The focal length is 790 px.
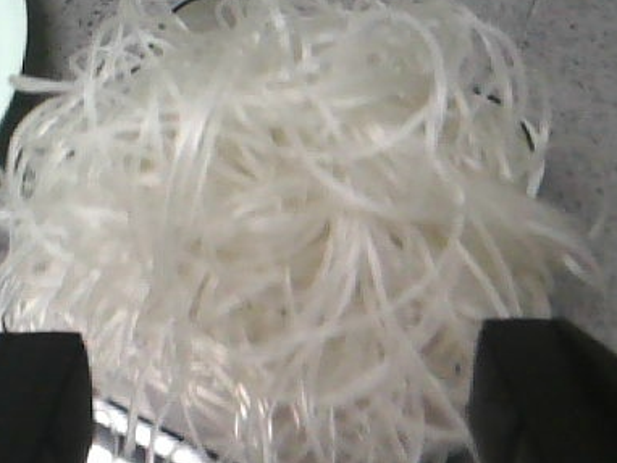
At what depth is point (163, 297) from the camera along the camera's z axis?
193 millimetres

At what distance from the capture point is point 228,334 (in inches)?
7.65

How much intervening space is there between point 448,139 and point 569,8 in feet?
0.578

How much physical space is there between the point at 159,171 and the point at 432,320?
2.88 inches

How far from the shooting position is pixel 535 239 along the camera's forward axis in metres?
0.201

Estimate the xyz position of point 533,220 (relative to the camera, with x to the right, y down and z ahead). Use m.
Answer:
(0.054, -0.003, 0.194)

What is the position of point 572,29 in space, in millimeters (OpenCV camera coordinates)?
(109, -83, 331)

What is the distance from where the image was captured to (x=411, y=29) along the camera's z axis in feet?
0.626

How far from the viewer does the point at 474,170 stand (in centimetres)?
19.0

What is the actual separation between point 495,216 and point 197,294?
0.072 meters

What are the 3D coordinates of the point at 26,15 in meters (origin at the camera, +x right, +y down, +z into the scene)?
(-0.106, -0.081, 0.290)

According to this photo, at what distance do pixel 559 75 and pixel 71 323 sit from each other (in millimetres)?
214

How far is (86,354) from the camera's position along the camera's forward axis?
105mm

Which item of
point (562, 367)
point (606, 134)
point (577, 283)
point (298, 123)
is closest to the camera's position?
point (562, 367)

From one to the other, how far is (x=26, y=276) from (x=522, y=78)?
0.197 metres

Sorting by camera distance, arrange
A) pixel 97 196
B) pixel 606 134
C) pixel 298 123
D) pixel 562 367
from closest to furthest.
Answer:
pixel 562 367 → pixel 298 123 → pixel 97 196 → pixel 606 134

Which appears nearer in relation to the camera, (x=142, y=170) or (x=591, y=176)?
(x=142, y=170)

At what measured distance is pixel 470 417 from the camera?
0.111m

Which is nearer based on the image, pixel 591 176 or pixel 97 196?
pixel 97 196

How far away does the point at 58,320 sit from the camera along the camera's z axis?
223mm

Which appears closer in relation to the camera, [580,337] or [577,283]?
[580,337]

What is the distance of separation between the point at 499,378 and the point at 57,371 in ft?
0.174

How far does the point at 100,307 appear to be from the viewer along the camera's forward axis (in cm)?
21.0
